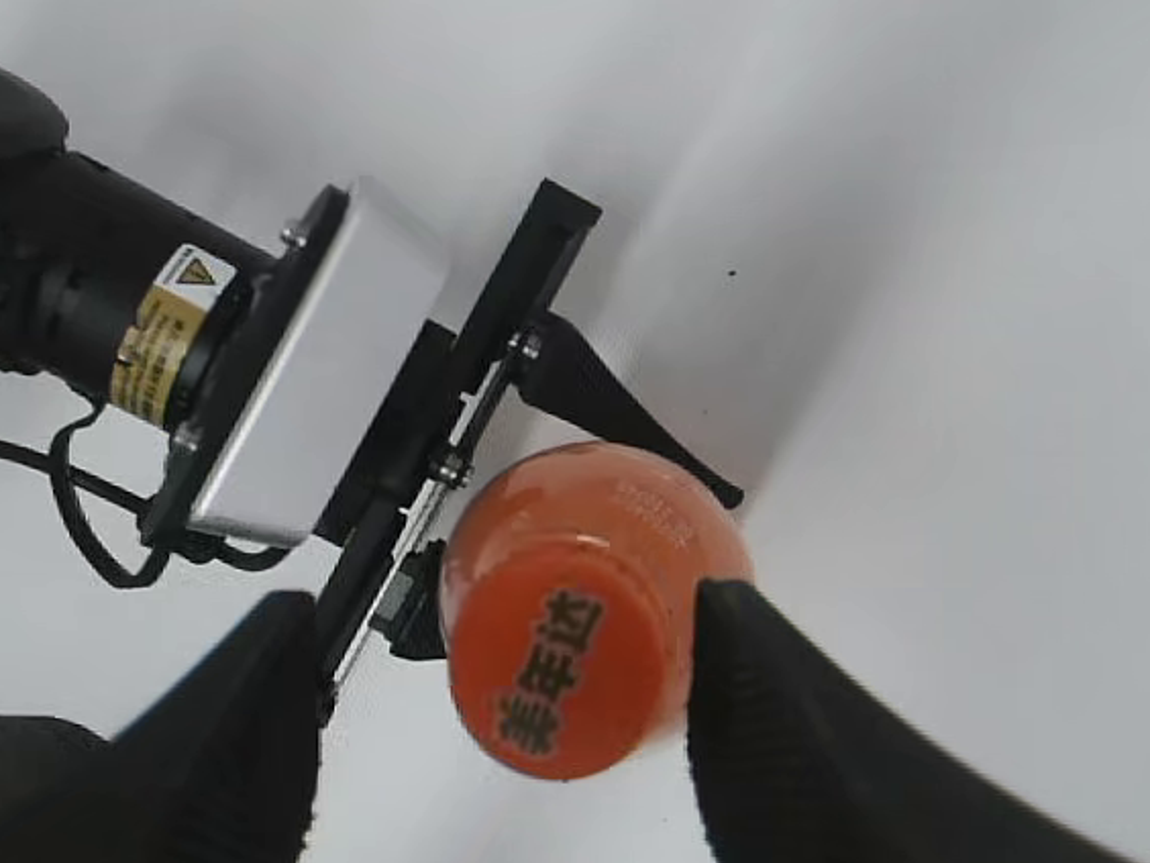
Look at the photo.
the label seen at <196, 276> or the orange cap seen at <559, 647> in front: the orange cap
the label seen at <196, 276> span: 0.05 metres
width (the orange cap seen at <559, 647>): 0.03 metres
